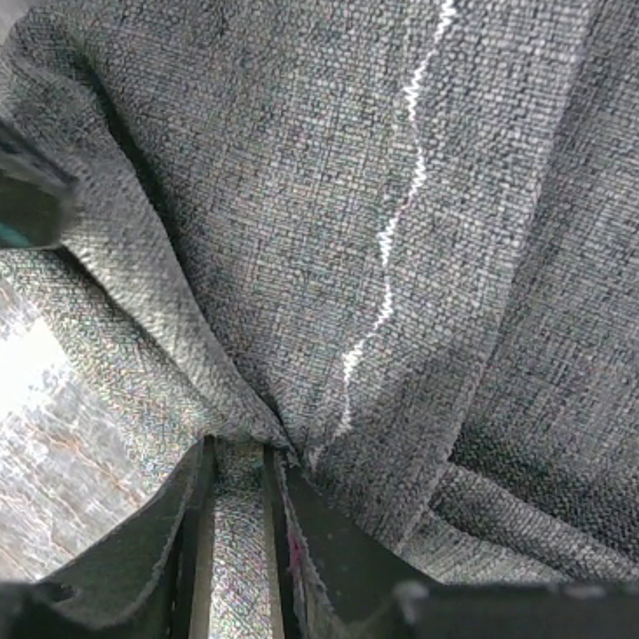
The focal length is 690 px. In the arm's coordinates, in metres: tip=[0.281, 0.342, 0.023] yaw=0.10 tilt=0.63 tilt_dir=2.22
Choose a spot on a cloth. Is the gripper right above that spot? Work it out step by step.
Cloth: at (444, 220)
Going straight down, the gripper lands at: (239, 461)
Error right in the image ≈ 0.040 m
Error up in the image ≈ 0.053 m
Image right, in the arm's axes = (cos(yaw), sin(yaw)) = (cos(0.10), sin(0.10)) = (0.995, 0.100)
Image up, in the arm's axes = (-sin(yaw), cos(yaw)) = (-0.100, 0.995)
Move = error right × image right + error up × image up = 0.040 × (0.995, 0.100) + 0.053 × (-0.100, 0.995) = (0.035, 0.057) m
Goal = tip + move = (0.281, 0.342) + (0.035, 0.057) = (0.316, 0.399) m
Length of the move = √(0.035² + 0.057²) = 0.067 m
Lined up (within 0.02 m)? 0.067 ≥ 0.02, so no
